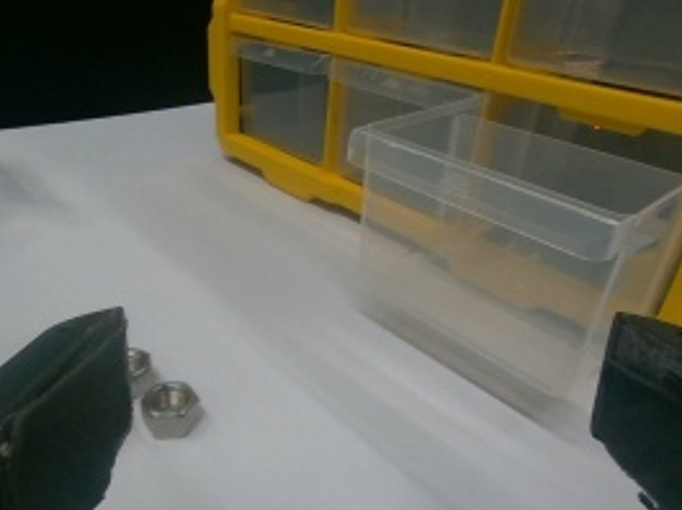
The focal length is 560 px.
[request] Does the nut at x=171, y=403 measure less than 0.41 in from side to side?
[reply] nope
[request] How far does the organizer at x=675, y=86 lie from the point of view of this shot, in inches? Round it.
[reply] 9 in
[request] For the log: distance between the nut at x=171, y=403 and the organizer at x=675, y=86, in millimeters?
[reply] 251 mm
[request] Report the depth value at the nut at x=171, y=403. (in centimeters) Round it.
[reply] 23 cm
